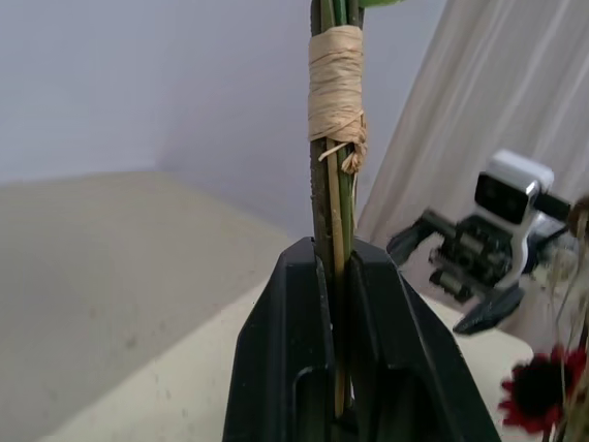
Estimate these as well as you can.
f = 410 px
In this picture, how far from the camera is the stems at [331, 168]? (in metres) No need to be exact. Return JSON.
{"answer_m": 0.08}
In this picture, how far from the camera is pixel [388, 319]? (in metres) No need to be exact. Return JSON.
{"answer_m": 0.07}
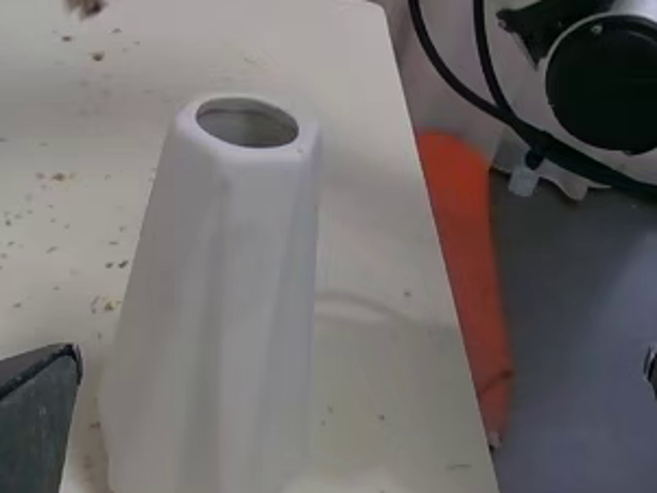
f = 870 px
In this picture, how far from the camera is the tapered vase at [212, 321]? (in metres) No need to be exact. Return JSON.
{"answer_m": 0.25}
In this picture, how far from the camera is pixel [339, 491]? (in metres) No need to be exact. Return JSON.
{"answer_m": 0.32}
